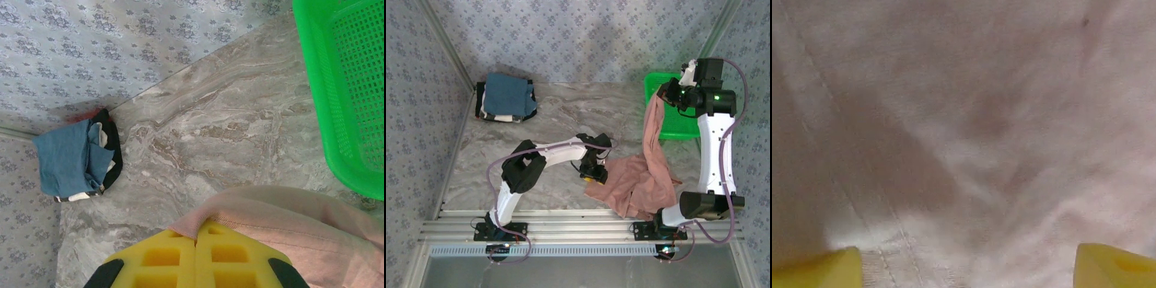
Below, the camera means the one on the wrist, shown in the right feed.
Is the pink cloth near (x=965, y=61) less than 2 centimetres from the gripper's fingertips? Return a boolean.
False

